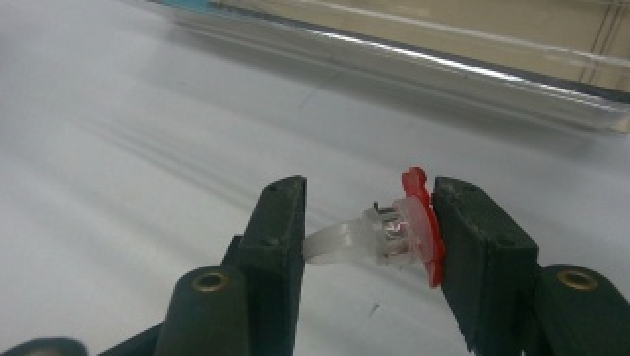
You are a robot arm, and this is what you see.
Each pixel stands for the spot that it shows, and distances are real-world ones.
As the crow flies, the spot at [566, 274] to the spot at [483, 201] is 2.3 centimeters.
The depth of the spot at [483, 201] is 8.8 centimeters.
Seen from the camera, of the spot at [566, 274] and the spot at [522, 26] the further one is the spot at [522, 26].
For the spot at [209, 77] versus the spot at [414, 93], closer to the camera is the spot at [414, 93].
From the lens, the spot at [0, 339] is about 21.5 centimeters away.
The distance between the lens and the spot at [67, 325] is 20.6 centimeters.
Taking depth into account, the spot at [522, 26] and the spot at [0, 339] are 29.2 centimeters apart.
